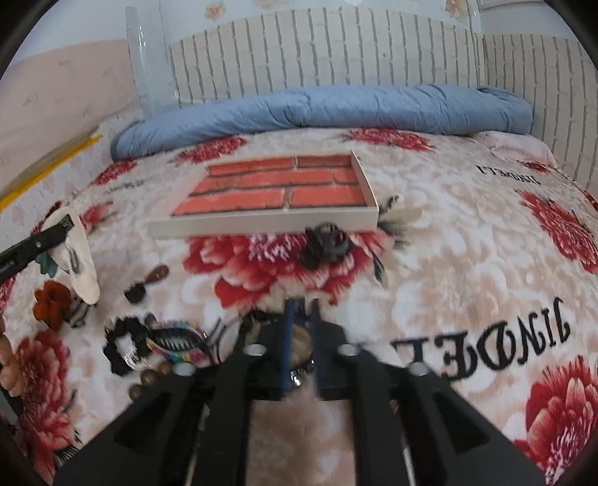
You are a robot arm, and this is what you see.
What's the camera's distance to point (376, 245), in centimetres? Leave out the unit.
26.7
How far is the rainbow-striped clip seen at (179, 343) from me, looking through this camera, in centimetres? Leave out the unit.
16.6
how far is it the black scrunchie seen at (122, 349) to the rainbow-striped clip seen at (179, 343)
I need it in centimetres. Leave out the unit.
8.8
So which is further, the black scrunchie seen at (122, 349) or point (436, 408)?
black scrunchie seen at (122, 349)
